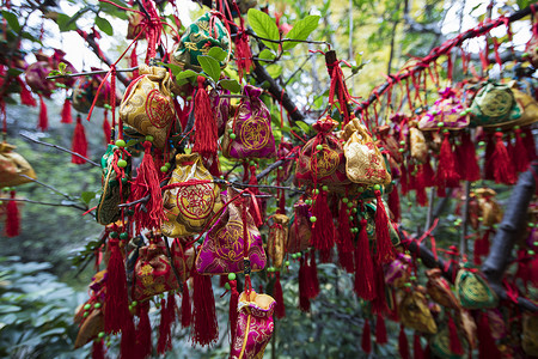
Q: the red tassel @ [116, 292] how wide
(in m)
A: 0.023
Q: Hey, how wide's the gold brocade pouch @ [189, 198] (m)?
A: 0.061
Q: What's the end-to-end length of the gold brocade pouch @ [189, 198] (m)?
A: 0.087
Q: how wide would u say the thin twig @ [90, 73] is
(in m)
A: 0.004
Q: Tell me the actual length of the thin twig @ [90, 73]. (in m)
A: 0.093
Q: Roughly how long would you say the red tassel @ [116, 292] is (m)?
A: 0.113
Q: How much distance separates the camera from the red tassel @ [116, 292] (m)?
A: 0.333
